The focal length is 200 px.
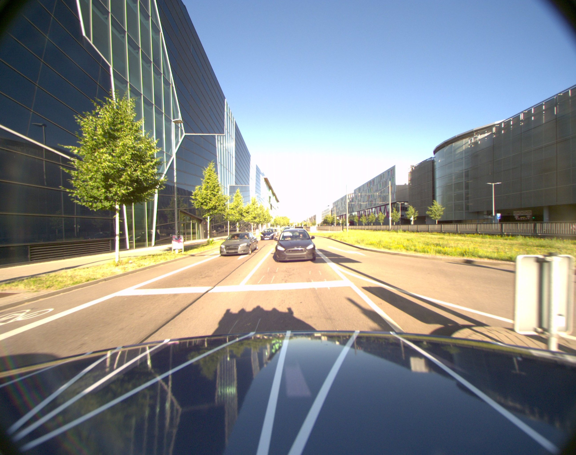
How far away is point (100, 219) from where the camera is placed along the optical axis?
41.3 feet

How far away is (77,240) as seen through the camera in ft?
37.0

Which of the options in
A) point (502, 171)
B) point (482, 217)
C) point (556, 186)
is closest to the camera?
point (556, 186)

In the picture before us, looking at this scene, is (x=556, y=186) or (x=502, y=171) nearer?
(x=556, y=186)

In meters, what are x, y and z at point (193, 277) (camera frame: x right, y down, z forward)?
(-3.53, 1.75, 7.43)

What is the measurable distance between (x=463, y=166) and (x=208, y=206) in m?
65.6

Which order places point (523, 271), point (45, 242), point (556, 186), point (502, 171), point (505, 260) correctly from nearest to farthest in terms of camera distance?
point (523, 271) → point (505, 260) → point (45, 242) → point (556, 186) → point (502, 171)

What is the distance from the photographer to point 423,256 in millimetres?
9794

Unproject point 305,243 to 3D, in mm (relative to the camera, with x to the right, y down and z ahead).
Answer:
(768, 641, 9384)

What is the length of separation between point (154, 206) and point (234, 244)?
10.7 meters

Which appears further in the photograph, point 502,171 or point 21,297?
point 502,171

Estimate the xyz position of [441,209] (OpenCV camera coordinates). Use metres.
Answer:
(37.30, -4.86, 49.48)

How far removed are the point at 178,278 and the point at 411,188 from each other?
88881 millimetres

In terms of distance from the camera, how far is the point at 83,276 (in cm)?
767

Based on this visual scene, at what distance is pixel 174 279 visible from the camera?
722 centimetres

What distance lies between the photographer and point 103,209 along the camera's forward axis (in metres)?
8.10

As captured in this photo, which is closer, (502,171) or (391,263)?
(391,263)

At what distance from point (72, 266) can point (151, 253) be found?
14.6ft

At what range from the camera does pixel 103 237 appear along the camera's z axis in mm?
12822

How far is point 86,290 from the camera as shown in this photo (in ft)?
20.4

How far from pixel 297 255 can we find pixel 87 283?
24.6ft

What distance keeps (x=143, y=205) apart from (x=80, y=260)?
5.93m

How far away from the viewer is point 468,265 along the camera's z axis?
309 inches
